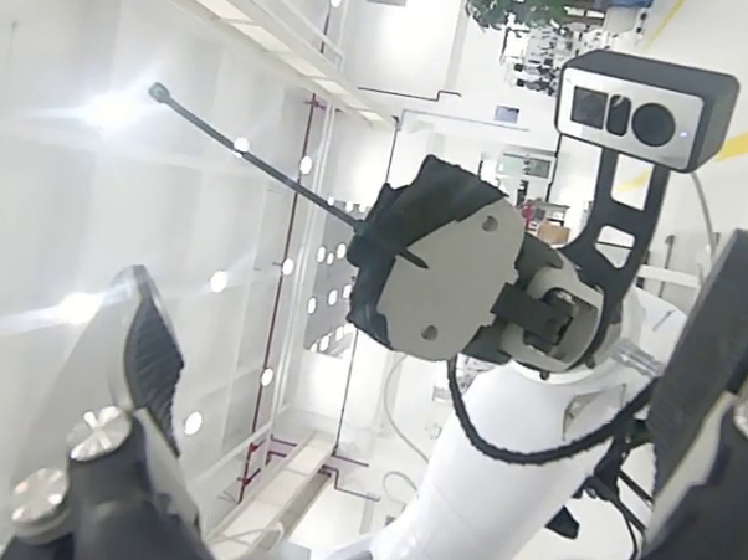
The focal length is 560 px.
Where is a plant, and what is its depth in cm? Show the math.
Location: (524, 0)
Edge pixels: (465, 0), (572, 0)
Size in the image = 572 - 465 = 107 px
Physical size ≈ 108.0 cm
Distance = focal length * physical size / size in the image = 560 * 108.0 / 107 = 565.2 cm
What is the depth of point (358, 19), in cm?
802.6
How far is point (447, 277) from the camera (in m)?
0.17
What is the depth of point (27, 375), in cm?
491.1
